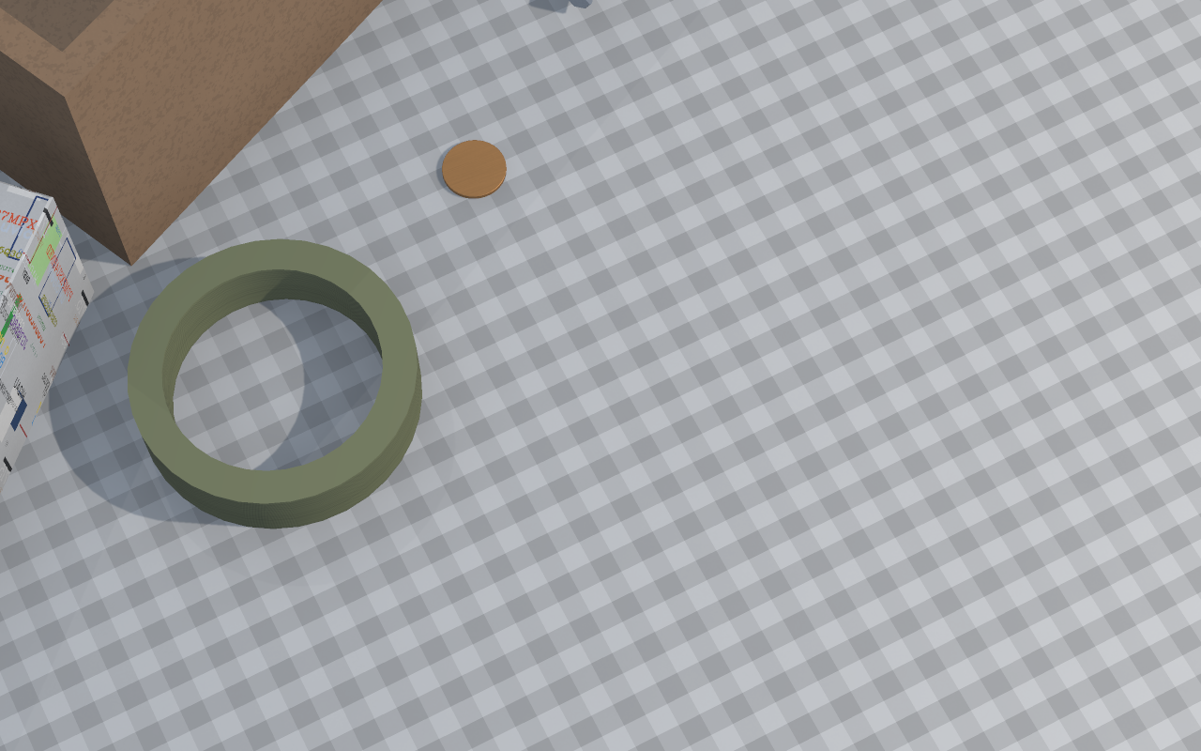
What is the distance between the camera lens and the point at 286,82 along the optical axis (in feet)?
3.036

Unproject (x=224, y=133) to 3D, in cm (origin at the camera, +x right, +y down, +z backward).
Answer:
(-13.6, -8.7, -90.8)

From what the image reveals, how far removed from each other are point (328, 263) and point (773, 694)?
215 mm

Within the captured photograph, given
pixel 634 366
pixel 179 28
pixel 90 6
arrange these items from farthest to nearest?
1. pixel 90 6
2. pixel 634 366
3. pixel 179 28

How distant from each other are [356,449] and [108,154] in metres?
0.129

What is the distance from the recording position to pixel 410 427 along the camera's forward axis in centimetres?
87.0

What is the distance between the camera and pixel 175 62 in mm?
846

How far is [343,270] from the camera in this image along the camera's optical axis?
880mm

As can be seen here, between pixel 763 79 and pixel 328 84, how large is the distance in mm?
162

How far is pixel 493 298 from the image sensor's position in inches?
35.49

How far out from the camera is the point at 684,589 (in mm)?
856

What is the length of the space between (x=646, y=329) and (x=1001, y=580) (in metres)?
0.153

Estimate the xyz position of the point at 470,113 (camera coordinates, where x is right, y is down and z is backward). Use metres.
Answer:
(-0.048, -0.097, -0.933)

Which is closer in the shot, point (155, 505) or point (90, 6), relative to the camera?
point (155, 505)

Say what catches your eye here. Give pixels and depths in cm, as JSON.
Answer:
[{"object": "coin", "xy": [474, 169], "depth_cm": 92.1}]

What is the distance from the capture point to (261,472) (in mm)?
849

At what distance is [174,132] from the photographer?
0.875m

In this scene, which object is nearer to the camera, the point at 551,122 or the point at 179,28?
the point at 179,28
